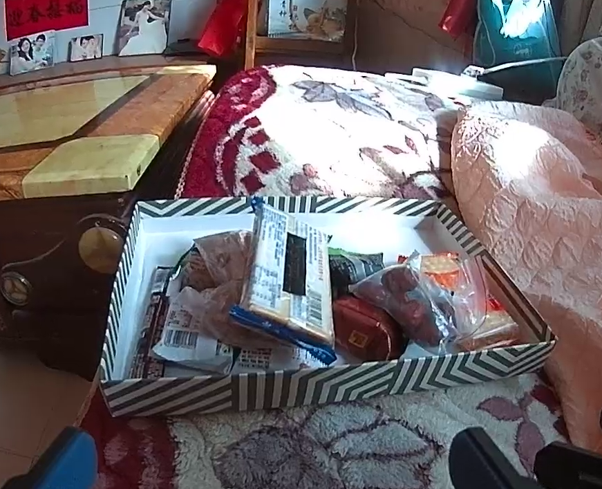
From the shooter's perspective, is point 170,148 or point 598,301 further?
point 170,148

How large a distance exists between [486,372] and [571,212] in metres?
0.219

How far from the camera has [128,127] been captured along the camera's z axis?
2.136ft

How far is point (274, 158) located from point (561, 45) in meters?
0.878

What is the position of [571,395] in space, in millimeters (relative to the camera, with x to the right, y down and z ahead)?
(228, 114, 283)

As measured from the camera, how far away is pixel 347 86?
59.7 cm

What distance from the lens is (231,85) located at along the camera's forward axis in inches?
22.84

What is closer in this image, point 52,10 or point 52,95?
point 52,95

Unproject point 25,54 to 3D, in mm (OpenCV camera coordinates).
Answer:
(-1298, -993, 1610)

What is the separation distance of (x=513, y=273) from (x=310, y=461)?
281 mm

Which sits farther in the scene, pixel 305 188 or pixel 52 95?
pixel 52 95

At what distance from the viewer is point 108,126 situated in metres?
0.657

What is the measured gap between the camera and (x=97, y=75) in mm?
1111

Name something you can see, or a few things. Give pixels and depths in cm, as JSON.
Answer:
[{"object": "long cracker pack", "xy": [287, 281], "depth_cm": 25.8}, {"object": "striped green-and-white box", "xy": [318, 382], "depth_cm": 24.1}, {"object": "red packet", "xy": [363, 333], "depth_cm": 27.8}]

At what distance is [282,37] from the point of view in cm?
133.0

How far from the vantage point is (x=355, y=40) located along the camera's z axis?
53.93 inches

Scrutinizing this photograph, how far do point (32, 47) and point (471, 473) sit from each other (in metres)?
2.270

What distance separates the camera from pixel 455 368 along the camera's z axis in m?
0.264
